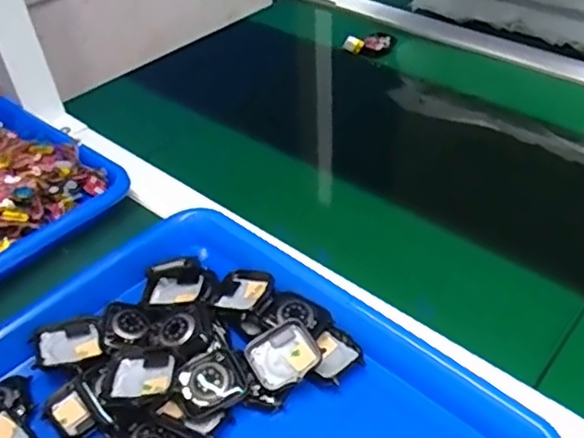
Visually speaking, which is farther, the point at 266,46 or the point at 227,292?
the point at 266,46

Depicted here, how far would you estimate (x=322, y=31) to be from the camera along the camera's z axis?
88.6 cm

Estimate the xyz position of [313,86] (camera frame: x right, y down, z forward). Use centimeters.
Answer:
(3.3, -20.5, 93.5)

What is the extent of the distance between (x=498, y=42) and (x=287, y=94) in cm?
31.8

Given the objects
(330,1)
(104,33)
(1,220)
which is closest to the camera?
(1,220)

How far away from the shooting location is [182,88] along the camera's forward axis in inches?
31.59

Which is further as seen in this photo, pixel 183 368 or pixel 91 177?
pixel 91 177

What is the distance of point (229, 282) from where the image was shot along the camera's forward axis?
442mm

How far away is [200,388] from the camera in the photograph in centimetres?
37.3

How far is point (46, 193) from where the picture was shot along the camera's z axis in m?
0.512

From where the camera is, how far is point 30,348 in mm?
414

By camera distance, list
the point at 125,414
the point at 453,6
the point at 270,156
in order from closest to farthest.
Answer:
the point at 125,414 → the point at 453,6 → the point at 270,156

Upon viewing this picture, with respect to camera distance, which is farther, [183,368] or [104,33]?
[104,33]

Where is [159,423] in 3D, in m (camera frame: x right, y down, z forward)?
(-0.079, 0.122, 0.364)

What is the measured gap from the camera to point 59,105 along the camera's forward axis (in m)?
0.646

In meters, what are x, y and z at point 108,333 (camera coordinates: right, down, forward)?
(-0.121, 0.075, 0.407)

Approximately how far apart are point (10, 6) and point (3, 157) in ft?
0.553

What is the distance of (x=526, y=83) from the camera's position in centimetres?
73.5

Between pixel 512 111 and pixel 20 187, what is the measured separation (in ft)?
1.883

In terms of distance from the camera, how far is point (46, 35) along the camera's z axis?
3.910 feet

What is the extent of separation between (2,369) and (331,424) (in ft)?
0.726

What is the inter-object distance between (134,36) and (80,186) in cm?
96.4

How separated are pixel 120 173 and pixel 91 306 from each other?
5.08 inches
